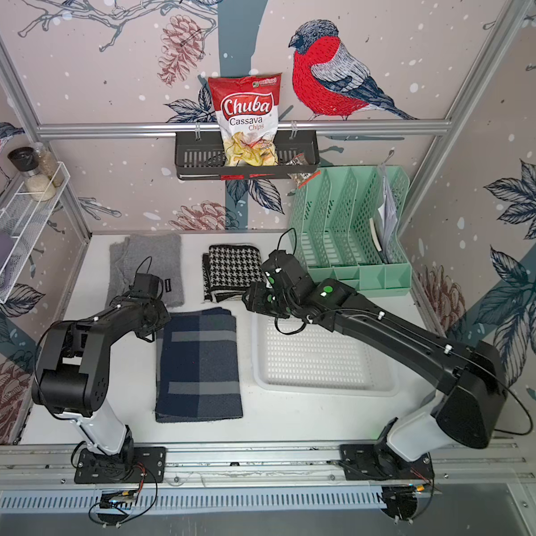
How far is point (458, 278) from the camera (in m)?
0.98
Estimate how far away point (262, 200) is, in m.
1.20
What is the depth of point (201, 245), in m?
1.19
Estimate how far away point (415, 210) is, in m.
1.16
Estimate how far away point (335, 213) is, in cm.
117.1
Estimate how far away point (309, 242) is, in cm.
120.0
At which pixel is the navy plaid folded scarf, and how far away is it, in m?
(199, 381), 0.857 m
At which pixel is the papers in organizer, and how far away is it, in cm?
(383, 227), 94.2 cm
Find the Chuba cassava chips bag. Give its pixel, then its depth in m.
(250, 135), 0.866 m
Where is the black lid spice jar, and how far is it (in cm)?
(26, 160), 79.3 cm
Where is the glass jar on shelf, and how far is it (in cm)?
(47, 163), 86.5 cm
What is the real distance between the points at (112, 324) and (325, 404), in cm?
58.1
